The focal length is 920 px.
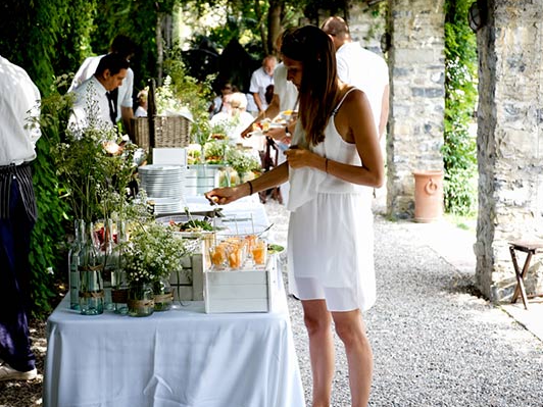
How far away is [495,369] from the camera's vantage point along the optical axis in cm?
514

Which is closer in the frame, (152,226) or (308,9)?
(152,226)

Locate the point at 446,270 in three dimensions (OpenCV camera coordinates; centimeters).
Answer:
(146, 56, 776)

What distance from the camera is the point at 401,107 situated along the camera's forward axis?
10449 millimetres

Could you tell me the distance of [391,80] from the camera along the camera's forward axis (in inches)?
413

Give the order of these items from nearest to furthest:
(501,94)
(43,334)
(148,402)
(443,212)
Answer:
(148,402) < (43,334) < (501,94) < (443,212)

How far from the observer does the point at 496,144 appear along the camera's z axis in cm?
673

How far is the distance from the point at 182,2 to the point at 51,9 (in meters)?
8.84

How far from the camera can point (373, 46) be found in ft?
47.4

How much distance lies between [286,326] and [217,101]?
10595 mm

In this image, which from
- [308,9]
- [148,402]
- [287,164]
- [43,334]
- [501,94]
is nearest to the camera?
[148,402]

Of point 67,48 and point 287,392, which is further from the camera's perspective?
point 67,48

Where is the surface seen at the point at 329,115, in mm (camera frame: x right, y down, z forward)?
(225, -343, 3618)

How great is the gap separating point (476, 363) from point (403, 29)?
19.1 ft

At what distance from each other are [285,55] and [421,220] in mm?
6865

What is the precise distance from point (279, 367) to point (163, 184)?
81.5 inches

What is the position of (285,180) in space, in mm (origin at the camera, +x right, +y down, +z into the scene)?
(57, -98, 3874)

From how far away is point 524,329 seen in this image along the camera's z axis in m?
5.98

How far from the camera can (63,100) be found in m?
3.75

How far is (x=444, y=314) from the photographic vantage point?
6.39 meters

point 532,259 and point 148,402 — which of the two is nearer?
point 148,402

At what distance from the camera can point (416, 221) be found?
10.3m

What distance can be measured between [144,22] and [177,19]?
7.33m
